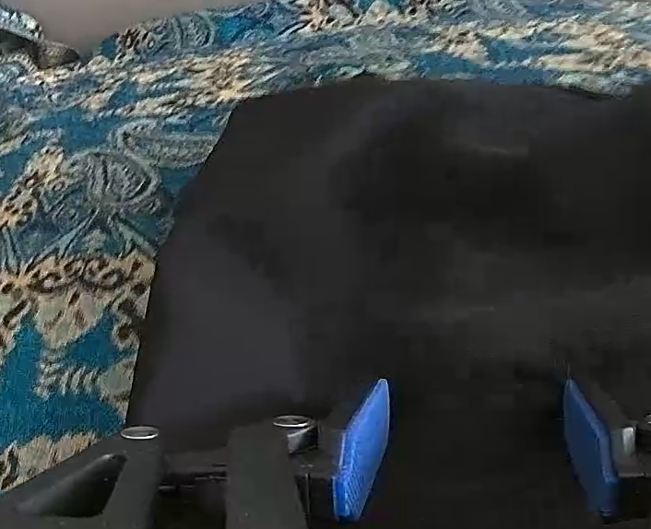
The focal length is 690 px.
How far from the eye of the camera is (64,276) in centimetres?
25.4

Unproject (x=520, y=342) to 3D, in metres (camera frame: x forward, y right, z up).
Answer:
(0.155, 0.045, -0.019)

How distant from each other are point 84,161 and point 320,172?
178mm

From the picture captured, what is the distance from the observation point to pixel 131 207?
284 mm

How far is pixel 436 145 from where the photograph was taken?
0.197 meters

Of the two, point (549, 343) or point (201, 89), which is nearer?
point (549, 343)

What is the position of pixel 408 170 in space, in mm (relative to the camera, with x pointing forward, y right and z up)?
(195, 24, 27)

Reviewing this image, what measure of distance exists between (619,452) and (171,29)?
49.0cm

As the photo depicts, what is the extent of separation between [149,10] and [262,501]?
509mm

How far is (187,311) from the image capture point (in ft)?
0.583

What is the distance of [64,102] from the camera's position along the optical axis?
0.419 metres

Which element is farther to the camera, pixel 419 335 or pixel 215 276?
pixel 215 276

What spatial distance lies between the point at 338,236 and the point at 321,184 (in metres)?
0.020

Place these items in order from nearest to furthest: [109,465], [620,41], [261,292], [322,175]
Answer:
[109,465]
[261,292]
[322,175]
[620,41]

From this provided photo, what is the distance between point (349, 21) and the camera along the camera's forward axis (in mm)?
481

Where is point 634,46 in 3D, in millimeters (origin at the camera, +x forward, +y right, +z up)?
(336, 167, 121)

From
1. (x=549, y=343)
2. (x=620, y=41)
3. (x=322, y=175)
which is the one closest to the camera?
(x=549, y=343)

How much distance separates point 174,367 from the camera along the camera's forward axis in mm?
166

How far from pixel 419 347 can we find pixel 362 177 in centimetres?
5.8

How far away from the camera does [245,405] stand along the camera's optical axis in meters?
0.155

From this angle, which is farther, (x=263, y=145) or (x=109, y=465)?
(x=263, y=145)

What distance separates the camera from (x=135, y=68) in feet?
1.496
